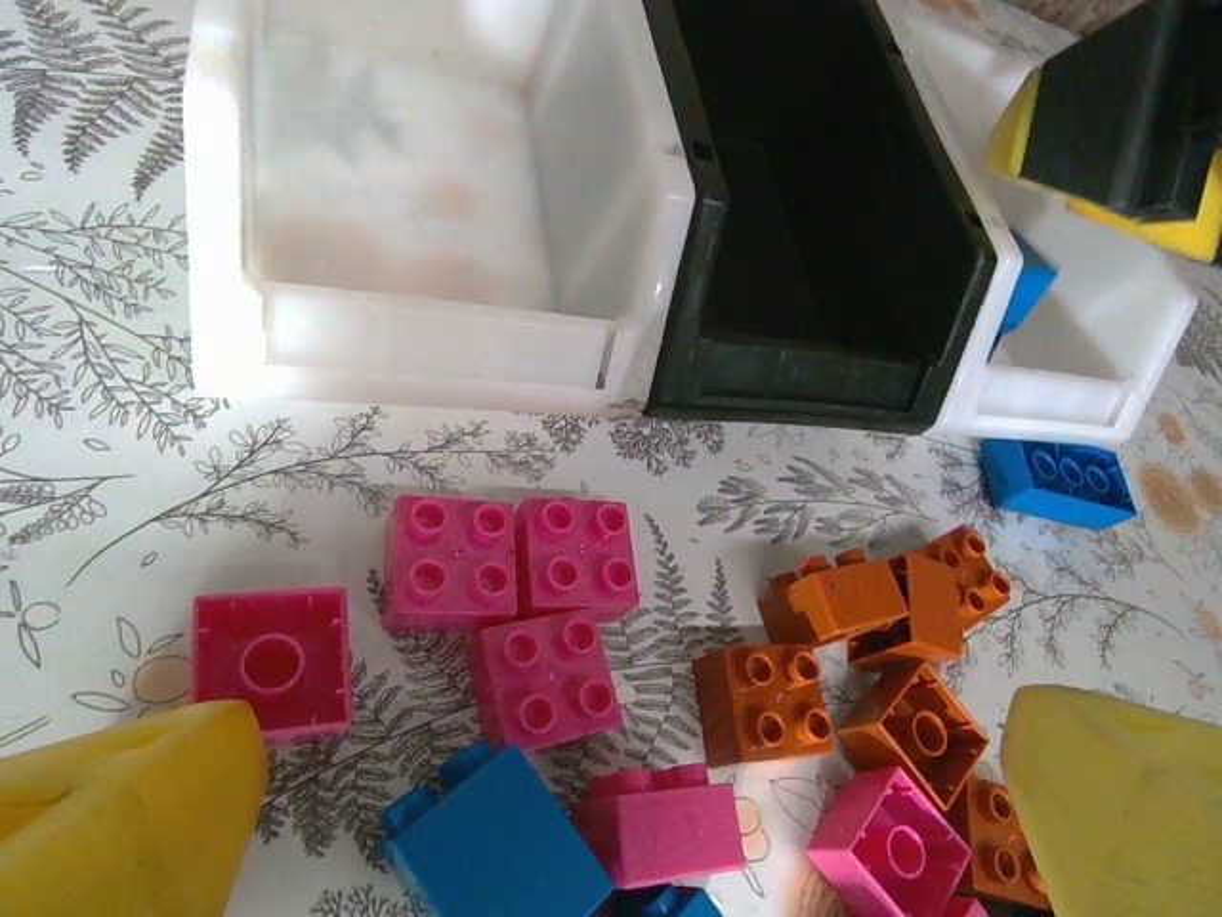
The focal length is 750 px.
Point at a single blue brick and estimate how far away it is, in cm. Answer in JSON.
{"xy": [1051, 484], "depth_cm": 30.5}
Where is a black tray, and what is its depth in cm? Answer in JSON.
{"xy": [821, 213], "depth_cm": 31.9}
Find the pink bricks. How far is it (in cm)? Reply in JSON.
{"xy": [501, 558], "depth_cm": 19.7}
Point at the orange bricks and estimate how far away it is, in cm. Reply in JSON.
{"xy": [846, 604], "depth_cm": 22.0}
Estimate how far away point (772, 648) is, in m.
0.217
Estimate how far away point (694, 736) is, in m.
0.217
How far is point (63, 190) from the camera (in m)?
0.213
